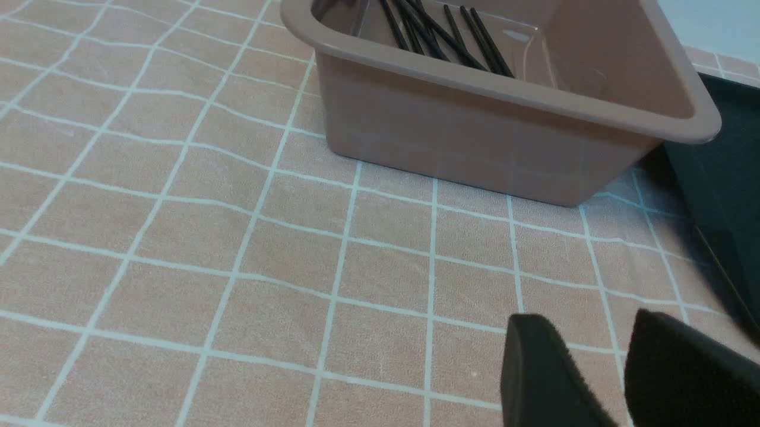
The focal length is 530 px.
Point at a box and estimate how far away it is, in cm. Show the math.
Position in the image: (475, 136)
Endpoints: (323, 103), (713, 103)
Apparent size = 713 − 323 = 390 px
Physical size ≈ 21.6 cm
Distance from the camera = focal length × physical size ÷ apparent size = 530 × 21.6 ÷ 390 = 29.4 cm
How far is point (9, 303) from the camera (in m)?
0.227
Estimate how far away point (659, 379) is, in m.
0.106
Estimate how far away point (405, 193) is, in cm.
33.5
